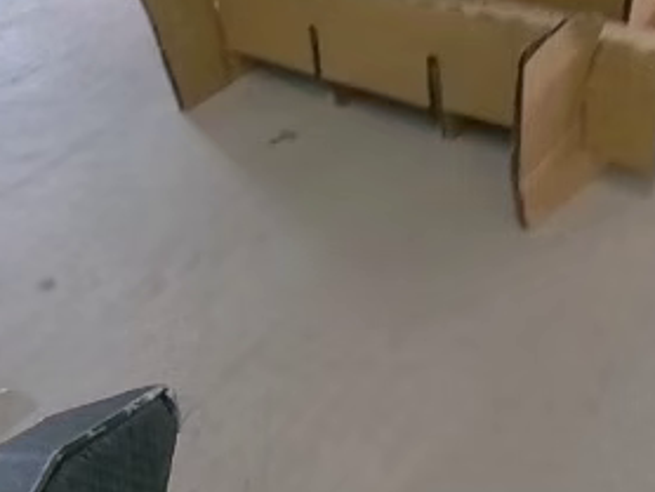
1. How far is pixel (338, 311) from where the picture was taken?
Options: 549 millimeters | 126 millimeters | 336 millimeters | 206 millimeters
206 millimeters
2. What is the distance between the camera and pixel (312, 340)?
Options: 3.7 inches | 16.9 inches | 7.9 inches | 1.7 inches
7.9 inches
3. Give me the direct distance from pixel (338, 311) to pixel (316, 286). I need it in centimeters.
1.2 centimeters.
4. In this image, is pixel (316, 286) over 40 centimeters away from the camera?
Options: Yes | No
No
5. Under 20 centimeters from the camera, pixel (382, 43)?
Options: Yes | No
No
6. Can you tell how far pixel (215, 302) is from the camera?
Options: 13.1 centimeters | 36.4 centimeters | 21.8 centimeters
21.8 centimeters
